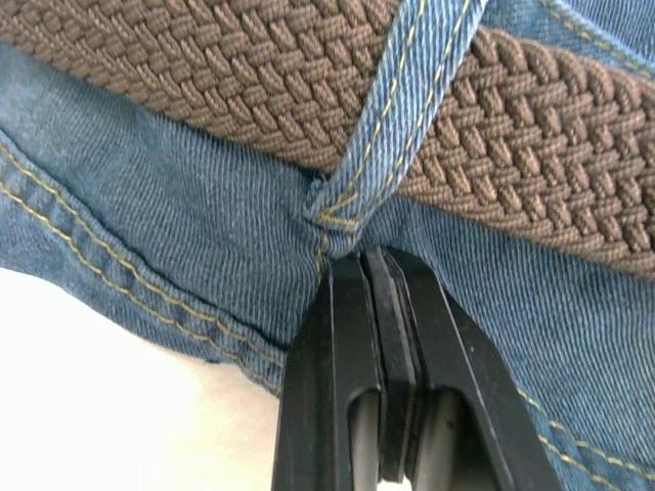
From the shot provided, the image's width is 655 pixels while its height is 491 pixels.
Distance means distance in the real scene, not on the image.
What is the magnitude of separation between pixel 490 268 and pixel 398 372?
0.046 meters

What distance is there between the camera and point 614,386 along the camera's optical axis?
0.089m

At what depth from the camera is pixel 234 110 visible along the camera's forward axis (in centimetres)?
8.1

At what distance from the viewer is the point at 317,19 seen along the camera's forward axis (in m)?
0.074

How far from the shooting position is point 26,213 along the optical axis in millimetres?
95

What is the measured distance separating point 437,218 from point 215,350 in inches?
2.32

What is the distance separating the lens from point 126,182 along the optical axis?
0.094m

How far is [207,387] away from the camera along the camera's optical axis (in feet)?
0.328

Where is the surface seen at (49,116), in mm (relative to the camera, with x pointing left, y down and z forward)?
(67, -31, 97)

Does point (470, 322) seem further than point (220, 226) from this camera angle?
No

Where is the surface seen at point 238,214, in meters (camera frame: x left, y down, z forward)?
(0.020, -0.006, 0.090)

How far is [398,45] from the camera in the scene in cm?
7.2

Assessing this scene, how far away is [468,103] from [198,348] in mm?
78

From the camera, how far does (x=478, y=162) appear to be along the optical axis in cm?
7.9

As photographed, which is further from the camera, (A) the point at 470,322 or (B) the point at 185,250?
(B) the point at 185,250

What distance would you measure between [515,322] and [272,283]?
2.27 inches

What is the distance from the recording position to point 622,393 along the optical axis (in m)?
0.089

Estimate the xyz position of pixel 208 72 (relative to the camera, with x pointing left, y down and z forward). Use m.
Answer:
(0.024, -0.034, 0.080)

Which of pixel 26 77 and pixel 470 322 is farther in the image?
pixel 26 77

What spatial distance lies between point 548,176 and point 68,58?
0.105 metres

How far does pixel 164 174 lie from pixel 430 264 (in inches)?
2.55
